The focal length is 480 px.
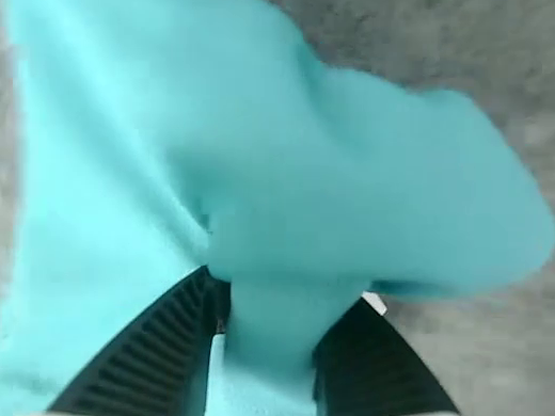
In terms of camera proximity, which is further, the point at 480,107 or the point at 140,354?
the point at 480,107

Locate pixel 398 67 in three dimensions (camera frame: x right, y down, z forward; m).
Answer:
(0.035, -0.041, 0.139)

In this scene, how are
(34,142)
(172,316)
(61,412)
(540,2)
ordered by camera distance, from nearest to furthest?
1. (61,412)
2. (172,316)
3. (540,2)
4. (34,142)

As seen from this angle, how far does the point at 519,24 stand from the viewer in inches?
5.15

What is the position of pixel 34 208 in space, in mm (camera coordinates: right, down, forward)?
(-78, 0, 158)

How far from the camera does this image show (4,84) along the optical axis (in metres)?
0.151

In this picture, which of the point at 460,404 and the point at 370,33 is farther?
the point at 460,404

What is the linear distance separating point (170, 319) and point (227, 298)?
0.76 inches

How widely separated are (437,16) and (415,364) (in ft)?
0.308

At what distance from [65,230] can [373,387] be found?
11.3 centimetres

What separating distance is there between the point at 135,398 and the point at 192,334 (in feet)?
0.067

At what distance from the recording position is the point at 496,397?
0.186 m

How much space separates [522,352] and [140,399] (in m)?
0.148

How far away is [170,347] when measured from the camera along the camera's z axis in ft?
0.322

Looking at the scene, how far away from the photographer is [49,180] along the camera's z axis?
5.97 inches

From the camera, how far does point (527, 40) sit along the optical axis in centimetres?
13.2

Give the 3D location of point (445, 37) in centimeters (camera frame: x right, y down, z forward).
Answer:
(4.8, -4.8, 13.4)

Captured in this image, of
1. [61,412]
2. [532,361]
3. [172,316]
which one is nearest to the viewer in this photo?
[61,412]

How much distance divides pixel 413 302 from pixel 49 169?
0.422ft

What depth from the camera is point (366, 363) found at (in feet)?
0.310

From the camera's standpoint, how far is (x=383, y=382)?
89mm

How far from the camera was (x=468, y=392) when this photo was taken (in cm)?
18.7

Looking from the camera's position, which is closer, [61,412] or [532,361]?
[61,412]
